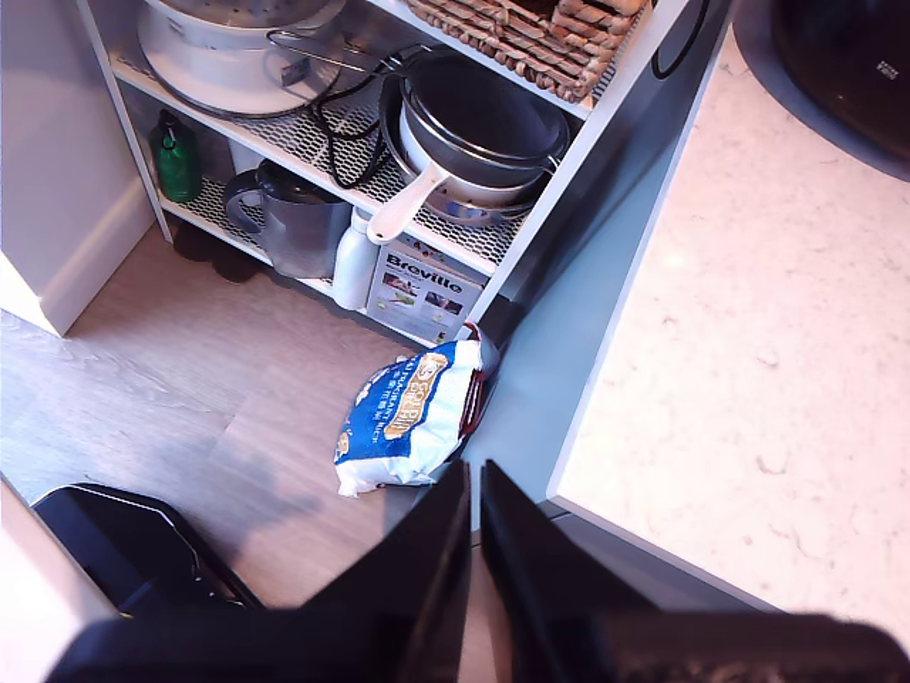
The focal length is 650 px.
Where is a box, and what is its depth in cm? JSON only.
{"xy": [424, 292], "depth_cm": 104.1}
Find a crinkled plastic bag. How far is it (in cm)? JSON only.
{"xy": [415, 409], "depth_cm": 104.0}
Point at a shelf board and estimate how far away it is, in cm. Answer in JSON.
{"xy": [289, 138], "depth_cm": 89.4}
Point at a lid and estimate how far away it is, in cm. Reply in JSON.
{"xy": [279, 184], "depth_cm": 96.8}
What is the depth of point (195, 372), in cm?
120.9
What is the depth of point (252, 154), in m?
0.974
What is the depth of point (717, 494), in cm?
36.5
